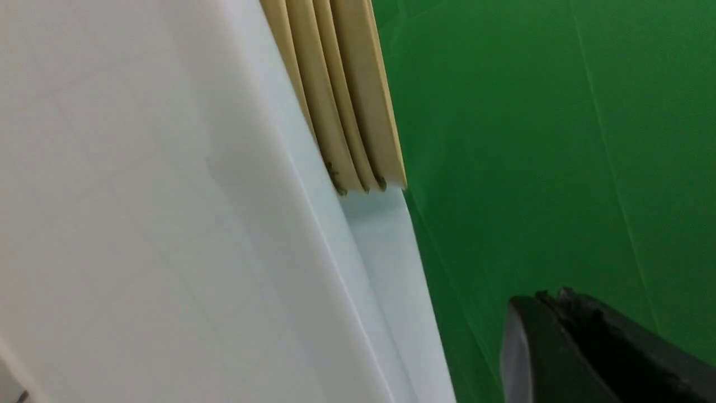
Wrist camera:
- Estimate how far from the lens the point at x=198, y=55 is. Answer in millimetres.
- 115 millimeters
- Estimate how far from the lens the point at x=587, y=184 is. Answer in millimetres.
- 633 millimeters
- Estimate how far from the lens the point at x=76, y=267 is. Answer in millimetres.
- 156 millimeters
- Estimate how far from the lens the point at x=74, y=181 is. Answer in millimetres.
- 141 millimeters
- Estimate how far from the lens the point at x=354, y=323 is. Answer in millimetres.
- 145 millimeters
